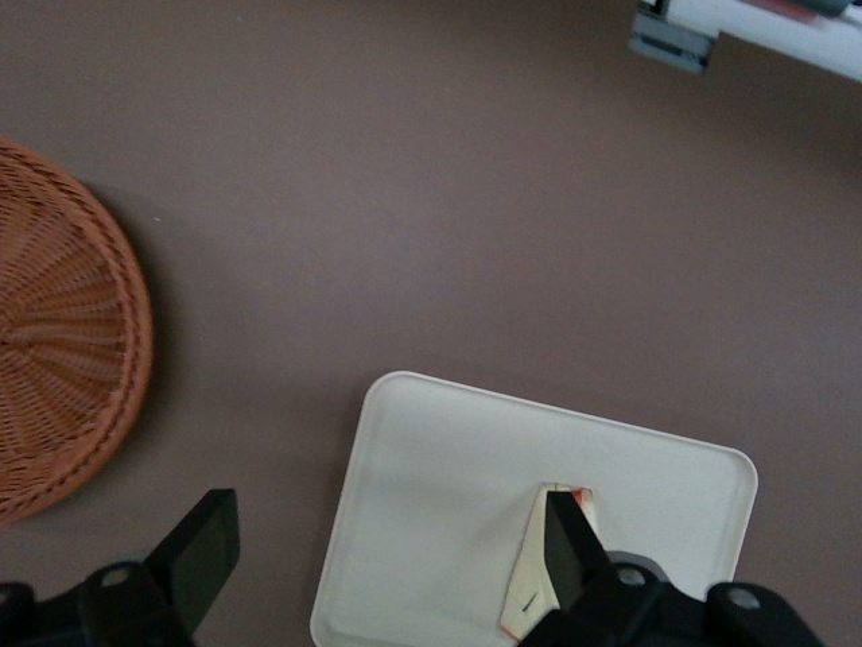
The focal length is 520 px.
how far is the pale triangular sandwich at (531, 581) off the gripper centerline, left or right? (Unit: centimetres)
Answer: 10.1 to the right
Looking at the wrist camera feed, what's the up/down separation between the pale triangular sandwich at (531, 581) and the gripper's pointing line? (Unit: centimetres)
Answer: 22.4 down
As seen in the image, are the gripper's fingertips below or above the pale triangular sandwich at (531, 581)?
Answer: above
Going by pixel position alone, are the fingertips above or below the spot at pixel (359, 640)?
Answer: above
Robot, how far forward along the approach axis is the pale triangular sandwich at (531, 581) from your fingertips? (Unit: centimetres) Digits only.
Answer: 27.4
